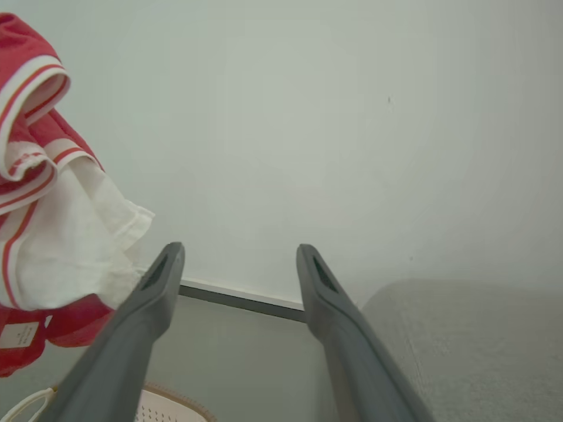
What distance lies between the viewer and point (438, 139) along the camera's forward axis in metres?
0.611

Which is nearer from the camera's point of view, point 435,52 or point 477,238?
point 435,52

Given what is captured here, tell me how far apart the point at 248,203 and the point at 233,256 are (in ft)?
0.548

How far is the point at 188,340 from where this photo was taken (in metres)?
0.704

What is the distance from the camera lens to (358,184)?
0.667m

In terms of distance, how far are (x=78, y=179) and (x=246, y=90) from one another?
20.64 inches

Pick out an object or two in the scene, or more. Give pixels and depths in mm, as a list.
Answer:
- small white label tag (19, 336): 202 mm

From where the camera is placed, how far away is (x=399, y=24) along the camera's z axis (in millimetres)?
564

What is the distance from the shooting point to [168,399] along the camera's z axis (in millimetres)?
419

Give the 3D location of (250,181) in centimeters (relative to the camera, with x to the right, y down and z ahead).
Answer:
(-7.7, -7.1, 70.9)

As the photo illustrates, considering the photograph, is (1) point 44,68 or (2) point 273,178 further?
(2) point 273,178

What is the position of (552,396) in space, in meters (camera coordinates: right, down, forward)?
(0.247, 0.168, 0.261)

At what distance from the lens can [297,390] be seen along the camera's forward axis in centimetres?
61.2

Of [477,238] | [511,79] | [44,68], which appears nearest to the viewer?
[44,68]

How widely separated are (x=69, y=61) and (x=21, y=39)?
0.717 m

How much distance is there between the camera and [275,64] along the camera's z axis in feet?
2.033

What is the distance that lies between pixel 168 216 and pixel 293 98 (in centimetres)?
45.5

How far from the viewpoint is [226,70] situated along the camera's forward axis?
63.7 centimetres
